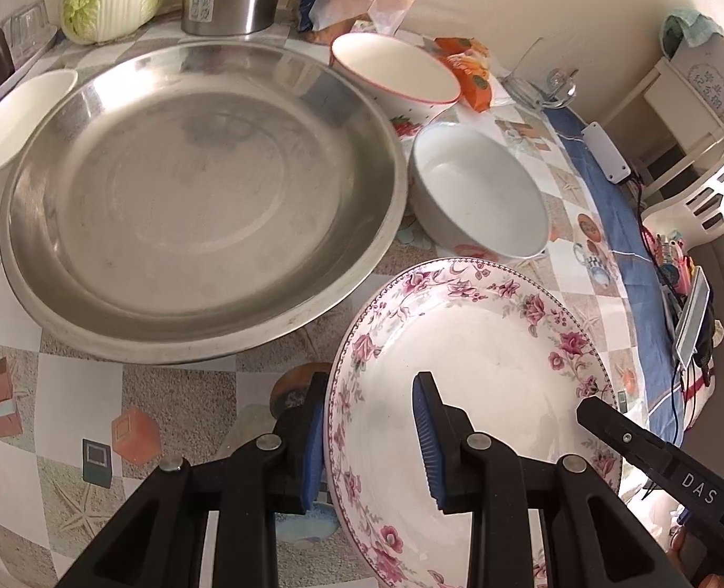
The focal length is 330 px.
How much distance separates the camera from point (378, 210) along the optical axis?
155 millimetres

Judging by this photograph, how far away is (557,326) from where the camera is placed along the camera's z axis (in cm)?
17.3

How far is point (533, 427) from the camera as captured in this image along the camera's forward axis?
158 millimetres

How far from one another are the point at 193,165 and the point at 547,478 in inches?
8.50

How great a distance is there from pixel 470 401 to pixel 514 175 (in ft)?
0.575

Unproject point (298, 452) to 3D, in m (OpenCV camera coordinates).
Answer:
(-0.017, 0.043, 0.078)

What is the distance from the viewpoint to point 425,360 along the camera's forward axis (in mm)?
155

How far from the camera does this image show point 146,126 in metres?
0.159

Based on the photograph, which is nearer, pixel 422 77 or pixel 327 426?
pixel 327 426

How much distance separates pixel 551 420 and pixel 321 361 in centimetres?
14.3

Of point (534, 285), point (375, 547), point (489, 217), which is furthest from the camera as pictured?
point (489, 217)

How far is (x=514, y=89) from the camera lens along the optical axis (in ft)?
1.310

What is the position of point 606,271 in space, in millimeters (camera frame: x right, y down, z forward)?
(292, -28, 306)

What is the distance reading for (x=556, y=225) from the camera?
296 millimetres

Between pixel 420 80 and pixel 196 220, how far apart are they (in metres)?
0.238

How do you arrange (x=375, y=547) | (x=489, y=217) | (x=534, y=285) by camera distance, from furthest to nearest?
(x=489, y=217) → (x=534, y=285) → (x=375, y=547)

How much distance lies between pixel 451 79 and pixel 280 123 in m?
0.157

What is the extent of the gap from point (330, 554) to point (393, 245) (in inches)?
7.68

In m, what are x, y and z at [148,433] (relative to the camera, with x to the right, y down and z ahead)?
(-0.110, 0.071, 0.128)

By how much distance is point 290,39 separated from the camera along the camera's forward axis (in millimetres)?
288

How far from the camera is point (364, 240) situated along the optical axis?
0.472 feet

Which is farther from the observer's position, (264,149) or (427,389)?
(264,149)

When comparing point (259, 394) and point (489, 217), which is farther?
point (489, 217)
